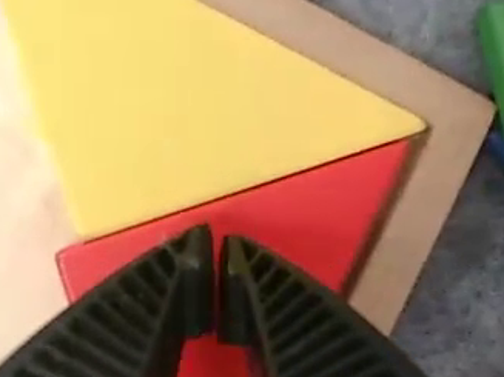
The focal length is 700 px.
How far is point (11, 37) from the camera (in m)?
0.134
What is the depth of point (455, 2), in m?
0.144
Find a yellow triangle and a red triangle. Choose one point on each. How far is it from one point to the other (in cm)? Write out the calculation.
Yellow triangle: at (170, 108), depth: about 13.1 cm
Red triangle: at (313, 216), depth: about 13.2 cm
Offset across the image: about 3.4 cm
Depth offset = 13.2 - 13.1 = 0.1 cm
Straight-line distance = sqrt(offset across the image^2 + depth offset^2) = sqrt(3.4^2 + 0.1^2) = 3.4 cm
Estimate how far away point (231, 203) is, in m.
0.130
